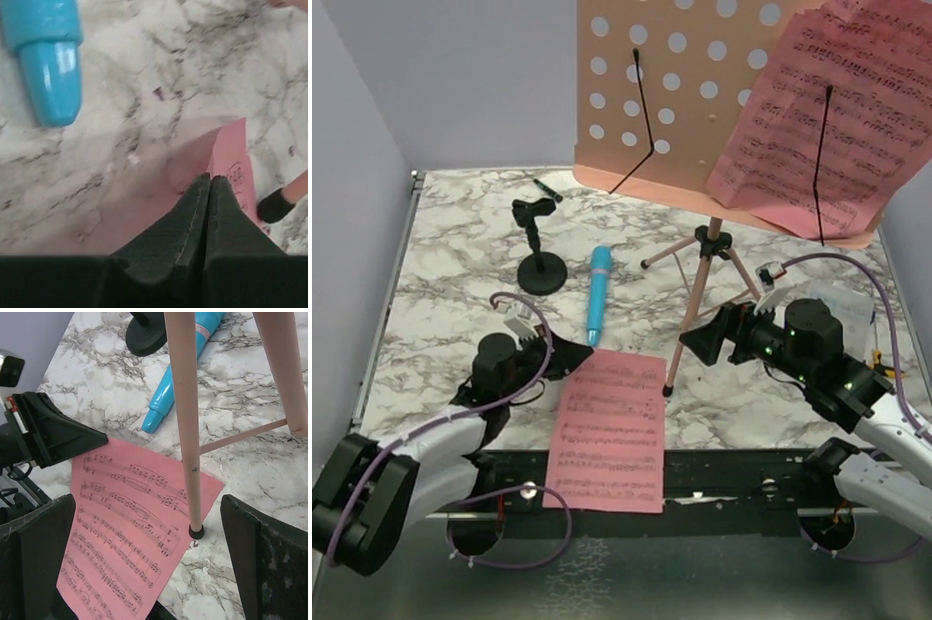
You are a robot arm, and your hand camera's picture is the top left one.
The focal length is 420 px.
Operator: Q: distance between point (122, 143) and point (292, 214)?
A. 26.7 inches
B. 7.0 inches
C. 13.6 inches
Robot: B
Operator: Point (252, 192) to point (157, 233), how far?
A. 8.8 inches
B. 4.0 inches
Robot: A
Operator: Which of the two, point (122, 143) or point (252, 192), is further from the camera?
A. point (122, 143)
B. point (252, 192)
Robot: B
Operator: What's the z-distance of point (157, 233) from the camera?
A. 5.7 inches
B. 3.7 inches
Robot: B
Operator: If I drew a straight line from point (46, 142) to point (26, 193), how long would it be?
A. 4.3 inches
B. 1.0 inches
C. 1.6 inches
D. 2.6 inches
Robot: B
